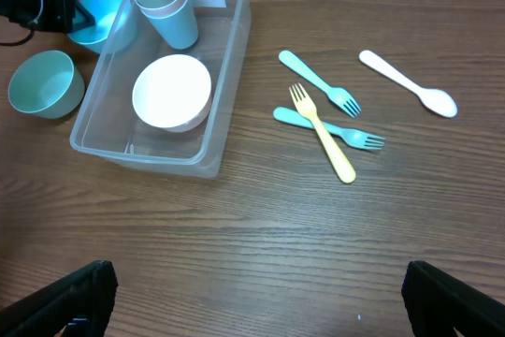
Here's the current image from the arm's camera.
Input: If we want the gripper farther from the white bowl @ (173, 84), do we nudge it right or left?
Output: right
Input: Is the white spoon @ (437, 99) located at a straight-line distance greater than 0.6 m from the gripper's fingertips?
Output: No.
Input: Could you work out how the white spoon @ (437, 99) must move to reach the teal utensil @ (339, 95), in terms of the camera's left/right, up/down and forward/back? (in metres) Roughly is fine. Positive means right and down and forward.
Output: (-0.13, -0.01, +0.03)
Input: Advancing 0.89 m: do the gripper fingertips stop short of the white bowl @ (173, 84)?
Output: No.
